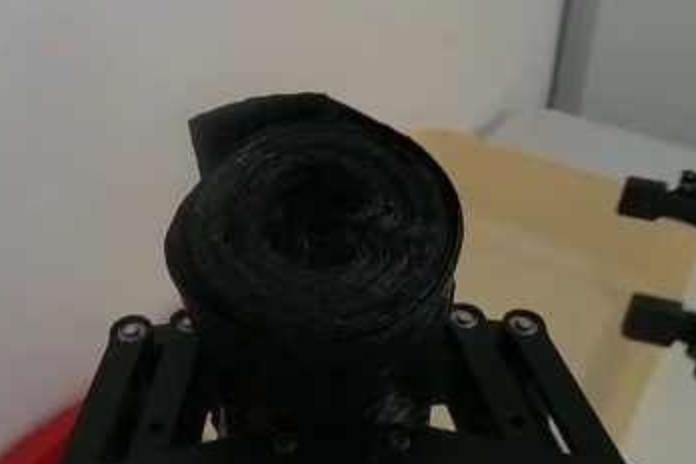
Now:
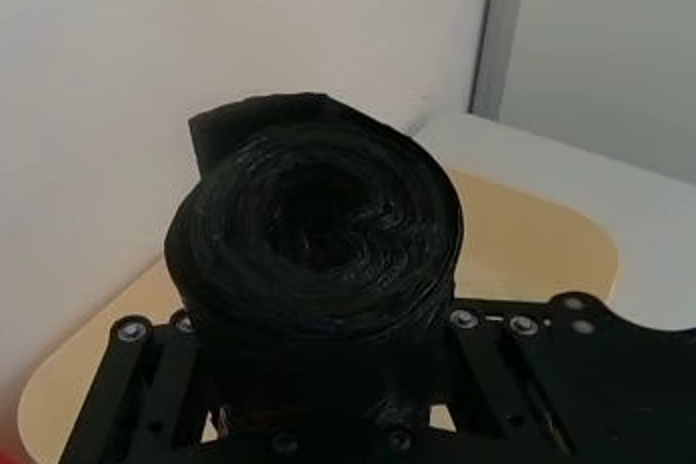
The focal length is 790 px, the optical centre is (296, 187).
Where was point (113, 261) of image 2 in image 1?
hidden
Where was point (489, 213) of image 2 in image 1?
[571, 200]
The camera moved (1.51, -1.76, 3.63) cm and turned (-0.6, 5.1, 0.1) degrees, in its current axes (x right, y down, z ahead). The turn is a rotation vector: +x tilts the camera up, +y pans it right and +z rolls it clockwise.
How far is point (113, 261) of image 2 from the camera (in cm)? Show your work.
In image 1: hidden, so can't triangulate
Depth by eye: about 47.8 cm
